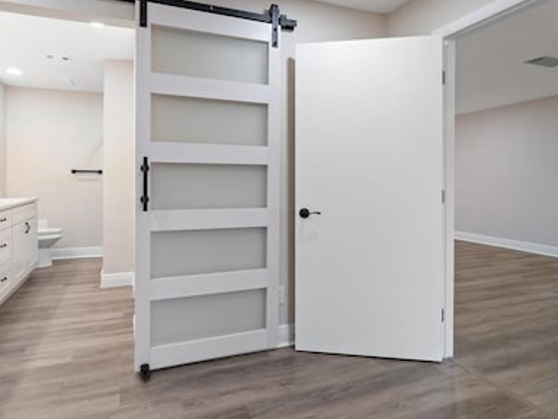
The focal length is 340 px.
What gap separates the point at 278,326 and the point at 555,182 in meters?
5.65

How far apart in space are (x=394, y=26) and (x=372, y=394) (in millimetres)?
2629

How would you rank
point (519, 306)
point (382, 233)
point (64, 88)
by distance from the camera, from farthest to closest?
point (64, 88)
point (519, 306)
point (382, 233)

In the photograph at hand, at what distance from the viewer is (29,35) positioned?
291cm

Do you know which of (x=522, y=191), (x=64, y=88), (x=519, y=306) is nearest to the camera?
(x=519, y=306)

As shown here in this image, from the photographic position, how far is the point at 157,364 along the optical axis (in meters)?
2.17

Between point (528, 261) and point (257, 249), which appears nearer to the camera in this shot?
point (257, 249)

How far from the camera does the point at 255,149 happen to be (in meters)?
2.32

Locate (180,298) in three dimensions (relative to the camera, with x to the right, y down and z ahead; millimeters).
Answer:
(-658, 568, 2236)

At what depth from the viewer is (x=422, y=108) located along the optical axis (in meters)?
2.29

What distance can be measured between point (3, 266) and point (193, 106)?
8.33ft

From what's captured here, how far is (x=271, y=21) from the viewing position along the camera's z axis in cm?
228

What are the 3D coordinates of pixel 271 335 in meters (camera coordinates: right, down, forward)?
(-0.08, 0.87, 2.50)

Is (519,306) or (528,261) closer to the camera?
(519,306)

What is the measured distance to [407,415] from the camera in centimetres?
190

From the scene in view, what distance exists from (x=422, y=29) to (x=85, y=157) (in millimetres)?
4932

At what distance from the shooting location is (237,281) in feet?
7.73

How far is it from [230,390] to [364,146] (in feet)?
5.68

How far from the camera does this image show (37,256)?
13.8 feet

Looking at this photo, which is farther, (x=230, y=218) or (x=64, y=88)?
(x=64, y=88)

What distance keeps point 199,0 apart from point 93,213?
4.14m

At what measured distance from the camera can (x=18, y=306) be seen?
312cm

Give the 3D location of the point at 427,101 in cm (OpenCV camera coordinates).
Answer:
(97, -74, 228)
